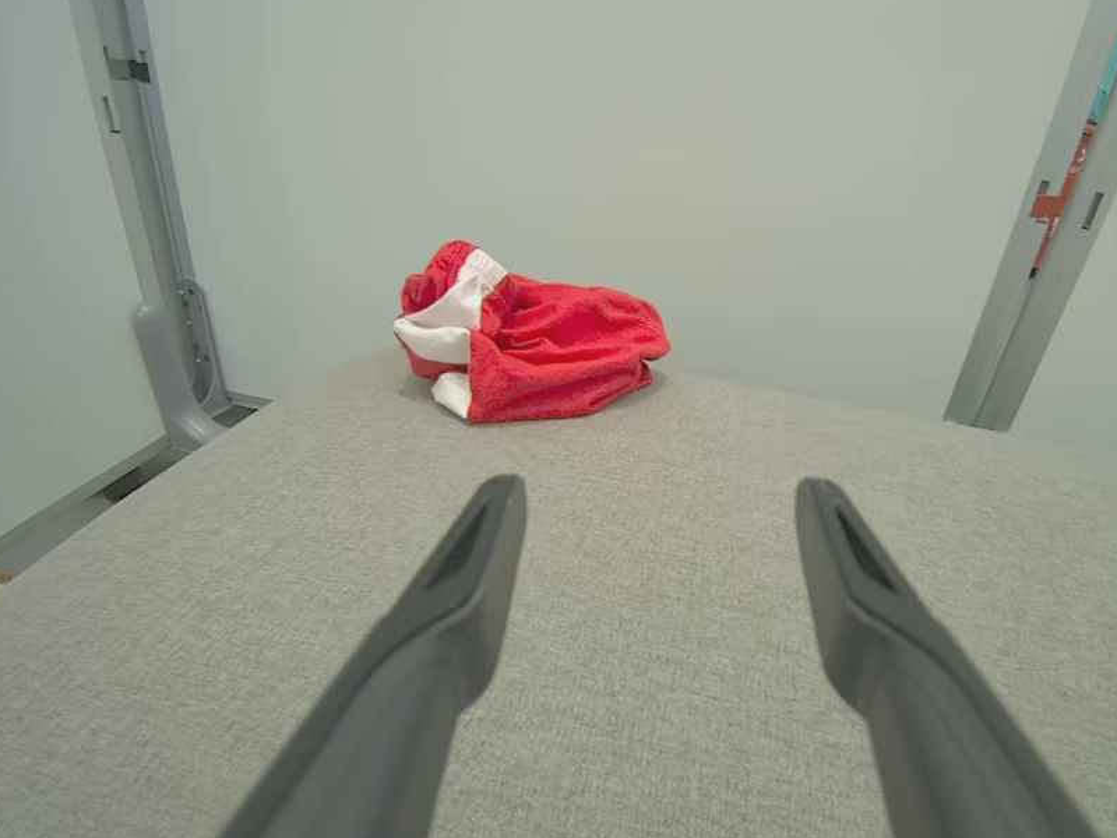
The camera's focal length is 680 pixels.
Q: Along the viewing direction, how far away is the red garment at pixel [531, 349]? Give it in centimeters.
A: 41.2 centimeters
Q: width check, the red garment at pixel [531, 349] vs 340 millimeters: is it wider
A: no
